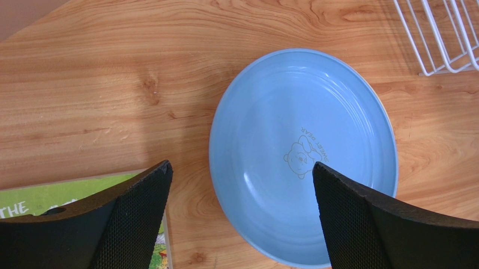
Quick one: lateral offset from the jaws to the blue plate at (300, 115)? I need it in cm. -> Right: 5.9 centimetres.
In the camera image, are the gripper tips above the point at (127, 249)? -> Yes.
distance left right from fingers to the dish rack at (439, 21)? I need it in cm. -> Right: 27.1 centimetres.
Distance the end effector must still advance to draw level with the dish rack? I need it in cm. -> 25.7 centimetres.
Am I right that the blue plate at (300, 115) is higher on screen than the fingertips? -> Yes.
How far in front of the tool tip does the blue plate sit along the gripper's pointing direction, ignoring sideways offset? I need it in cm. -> 9.6 centimetres.
